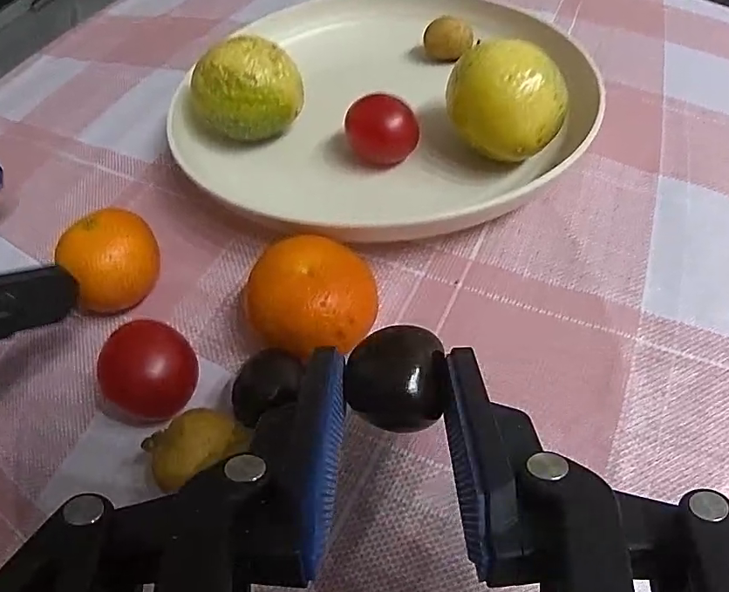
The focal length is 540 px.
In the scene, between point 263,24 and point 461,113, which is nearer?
point 461,113

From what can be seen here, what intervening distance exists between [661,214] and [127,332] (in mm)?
200

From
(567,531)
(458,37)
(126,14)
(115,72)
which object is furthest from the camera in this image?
(126,14)

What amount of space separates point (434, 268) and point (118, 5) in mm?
416

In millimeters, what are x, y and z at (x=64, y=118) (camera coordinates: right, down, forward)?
(-190, -106, 285)

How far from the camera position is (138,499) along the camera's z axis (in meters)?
0.146

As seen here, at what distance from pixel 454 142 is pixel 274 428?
0.549 ft

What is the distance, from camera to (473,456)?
0.082 m

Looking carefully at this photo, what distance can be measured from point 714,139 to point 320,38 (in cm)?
22.2

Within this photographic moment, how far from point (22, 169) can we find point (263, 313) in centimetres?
21.2

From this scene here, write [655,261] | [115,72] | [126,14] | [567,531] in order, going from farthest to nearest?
1. [126,14]
2. [115,72]
3. [655,261]
4. [567,531]

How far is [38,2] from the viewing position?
6.082 ft

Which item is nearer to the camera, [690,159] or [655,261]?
[655,261]

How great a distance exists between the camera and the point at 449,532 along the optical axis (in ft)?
0.439

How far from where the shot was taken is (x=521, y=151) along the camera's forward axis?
0.190 metres

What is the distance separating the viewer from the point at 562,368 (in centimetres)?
15.9

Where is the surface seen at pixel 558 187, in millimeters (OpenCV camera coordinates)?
(79, -43, 206)

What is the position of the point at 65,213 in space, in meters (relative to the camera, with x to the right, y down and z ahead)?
(-0.145, -0.036, 0.229)

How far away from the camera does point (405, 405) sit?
0.380 feet

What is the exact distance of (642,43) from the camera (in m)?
0.277

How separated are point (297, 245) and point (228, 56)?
0.337 feet

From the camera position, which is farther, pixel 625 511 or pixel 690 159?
pixel 690 159

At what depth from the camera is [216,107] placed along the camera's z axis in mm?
210
